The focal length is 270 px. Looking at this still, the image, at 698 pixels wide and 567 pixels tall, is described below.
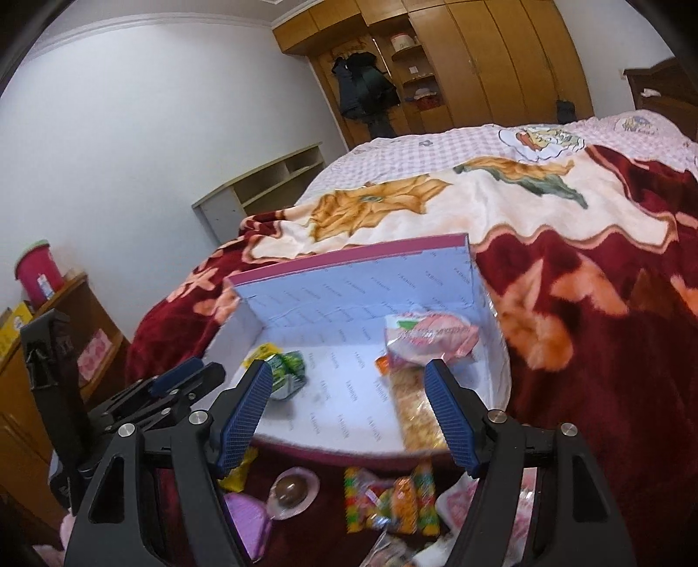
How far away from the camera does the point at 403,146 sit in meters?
0.881

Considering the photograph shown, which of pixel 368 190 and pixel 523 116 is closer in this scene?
pixel 368 190

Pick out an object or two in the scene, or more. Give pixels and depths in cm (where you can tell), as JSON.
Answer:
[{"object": "colourful candy pack", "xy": [392, 501], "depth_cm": 12.2}, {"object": "wooden cabinet", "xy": [17, 407]}, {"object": "pink pouch", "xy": [430, 338], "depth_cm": 18.3}, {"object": "chocolate cup", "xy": [289, 486], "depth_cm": 15.8}]

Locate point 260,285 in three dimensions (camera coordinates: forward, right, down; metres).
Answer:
(0.304, -0.105, -0.010)

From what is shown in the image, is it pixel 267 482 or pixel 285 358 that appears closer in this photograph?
pixel 267 482

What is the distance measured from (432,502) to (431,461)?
28mm

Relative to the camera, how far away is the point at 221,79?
1.503 meters

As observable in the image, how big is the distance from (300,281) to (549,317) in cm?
24.7

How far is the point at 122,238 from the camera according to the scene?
3.423ft

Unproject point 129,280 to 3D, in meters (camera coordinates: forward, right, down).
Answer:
(1.088, -1.183, -0.072)

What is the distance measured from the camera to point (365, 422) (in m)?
0.197

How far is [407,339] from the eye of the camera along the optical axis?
0.603ft

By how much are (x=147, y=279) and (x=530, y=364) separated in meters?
1.629

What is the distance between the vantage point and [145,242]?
3.848 feet

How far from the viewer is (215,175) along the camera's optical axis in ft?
5.176

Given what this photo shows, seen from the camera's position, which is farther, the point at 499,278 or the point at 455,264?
the point at 499,278

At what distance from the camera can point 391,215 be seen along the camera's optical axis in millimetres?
469

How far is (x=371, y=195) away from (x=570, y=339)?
2.000 ft
